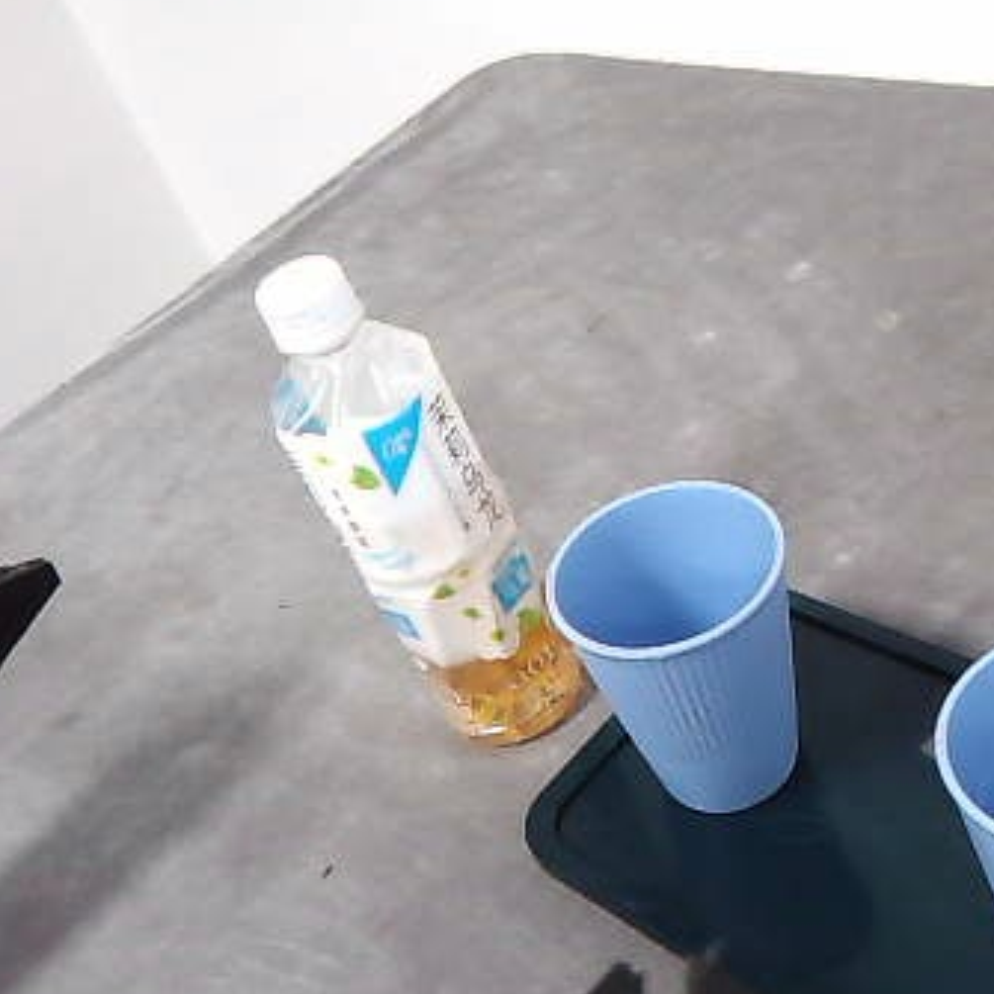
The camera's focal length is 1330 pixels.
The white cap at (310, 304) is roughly 3 centimeters across.
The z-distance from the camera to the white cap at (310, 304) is 43 centimeters.
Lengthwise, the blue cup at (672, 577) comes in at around 12 centimeters.
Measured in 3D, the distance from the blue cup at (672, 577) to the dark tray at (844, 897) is 13 centimeters.
